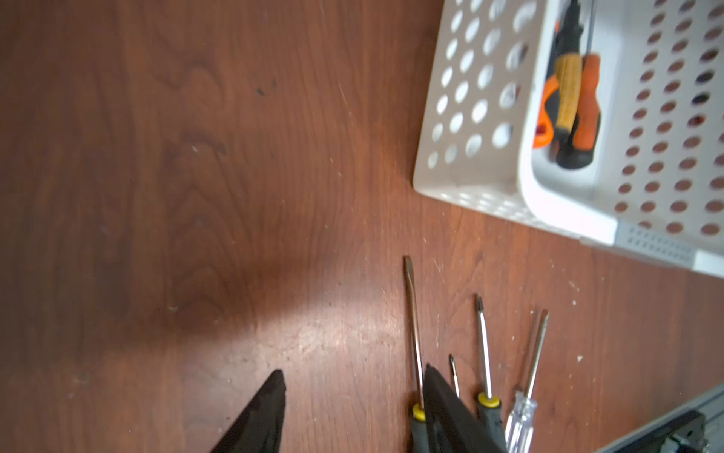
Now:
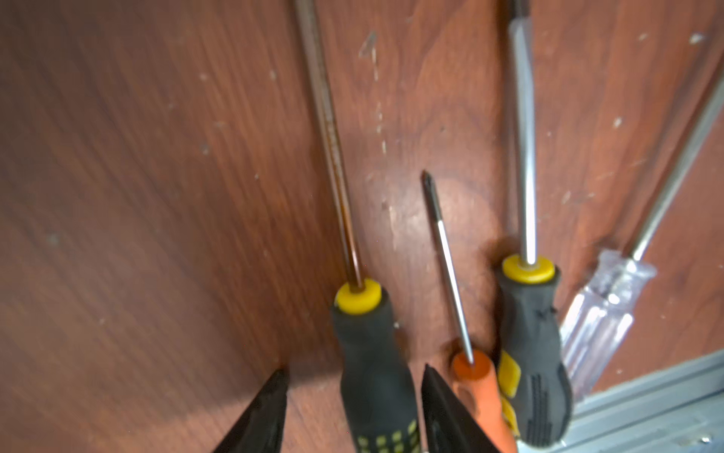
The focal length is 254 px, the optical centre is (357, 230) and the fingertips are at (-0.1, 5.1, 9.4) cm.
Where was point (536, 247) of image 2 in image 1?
[491, 389]
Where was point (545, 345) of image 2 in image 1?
[499, 440]
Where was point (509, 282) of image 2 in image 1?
[481, 406]
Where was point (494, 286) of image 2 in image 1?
[475, 407]
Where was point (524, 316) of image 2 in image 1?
[489, 424]
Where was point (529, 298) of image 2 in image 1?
[491, 414]
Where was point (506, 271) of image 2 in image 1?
[480, 400]
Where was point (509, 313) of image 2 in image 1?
[483, 422]
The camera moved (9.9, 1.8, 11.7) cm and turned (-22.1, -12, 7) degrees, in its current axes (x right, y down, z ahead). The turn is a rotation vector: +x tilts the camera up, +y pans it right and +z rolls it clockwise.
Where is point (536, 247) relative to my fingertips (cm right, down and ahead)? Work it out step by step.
In image 1: (491, 389)
Lens distortion: small, but non-square pixels can throw off triangulation
Depth by eye ≈ 8.5 cm
Right of the camera = (x - centre x) · depth / focal length = (536 - 357) · 8.5 / 254 = 6.0 cm
Down from the camera = (y - centre y) · depth / focal length = (247 - 230) · 8.5 / 254 = 0.6 cm
From the fingertips = (right, down, depth) - fingertips = (6.0, 0.6, 8.5) - (-0.1, 5.1, 9.4) = (6.1, -4.5, -0.9) cm
Between the fingers? no
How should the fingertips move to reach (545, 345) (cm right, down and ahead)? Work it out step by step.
In image 1: (499, 440)
Lens distortion: small, but non-square pixels can throw off triangulation
Depth by eye ≈ 9.1 cm
Right of the camera ≈ 6.8 cm
Down from the camera ≈ 3.9 cm
From the fingertips = (right, down, depth) - fingertips = (6.8, 3.9, 9.1) - (-0.1, 5.1, 9.4) = (6.9, -1.2, -0.3) cm
Between the fingers? no
